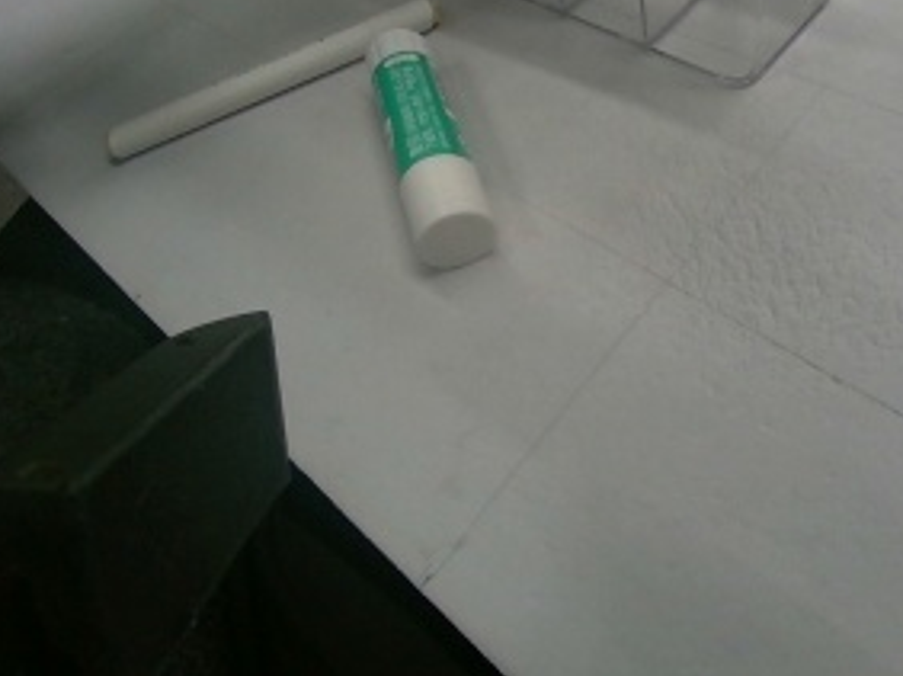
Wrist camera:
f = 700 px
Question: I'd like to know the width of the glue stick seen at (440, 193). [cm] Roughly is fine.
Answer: Just about 2 cm.

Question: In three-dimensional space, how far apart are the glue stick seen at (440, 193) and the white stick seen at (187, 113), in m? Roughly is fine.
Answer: Best guess: 0.14 m.

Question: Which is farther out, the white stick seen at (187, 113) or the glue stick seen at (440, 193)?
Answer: The farther one is the white stick.

